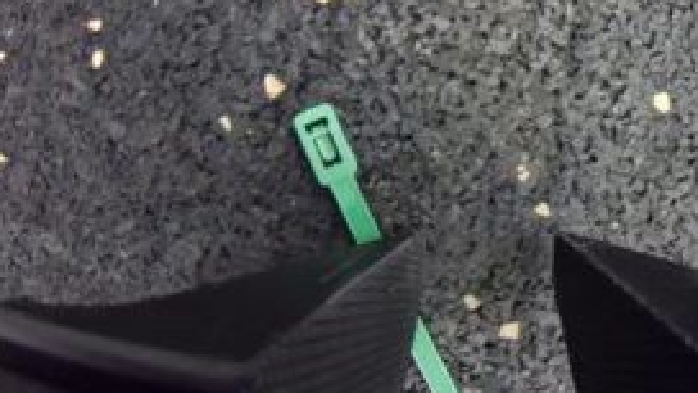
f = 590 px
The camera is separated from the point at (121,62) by 118 mm.
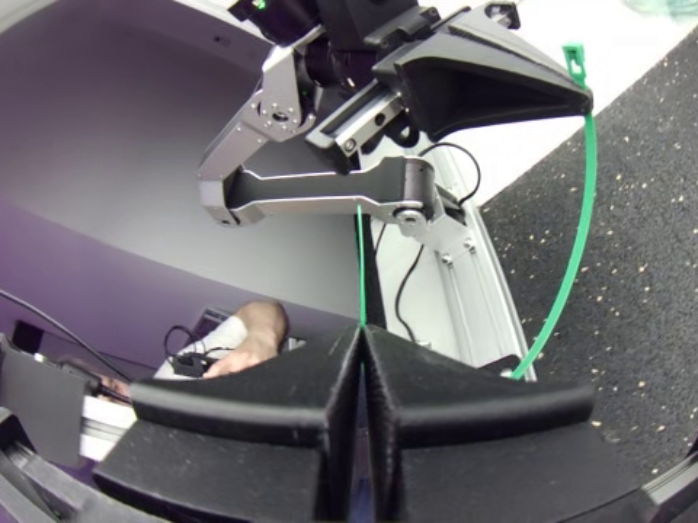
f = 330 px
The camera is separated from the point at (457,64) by 114 mm.
